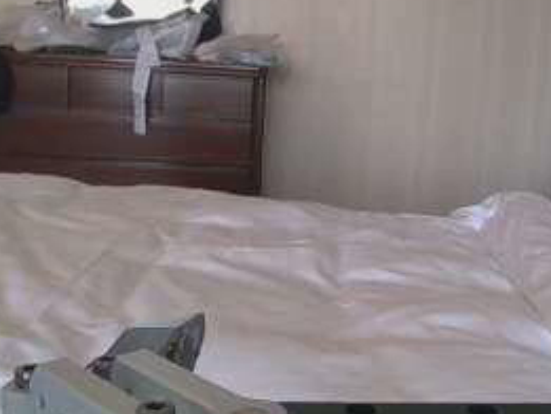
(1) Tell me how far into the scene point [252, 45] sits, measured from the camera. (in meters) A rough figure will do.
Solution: 3.3 metres from the camera.
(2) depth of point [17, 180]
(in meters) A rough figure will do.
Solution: I'd estimate 1.9 metres.
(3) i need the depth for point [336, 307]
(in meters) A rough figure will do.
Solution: That's 1.1 metres.
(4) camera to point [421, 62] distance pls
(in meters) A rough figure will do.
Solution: I'd say 3.7 metres.
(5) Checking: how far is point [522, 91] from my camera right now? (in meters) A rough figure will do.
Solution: I'd say 3.7 metres.
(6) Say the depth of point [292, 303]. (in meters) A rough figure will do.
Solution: I'd say 1.1 metres.
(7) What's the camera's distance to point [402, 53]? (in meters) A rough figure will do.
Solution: Estimated at 3.7 metres.
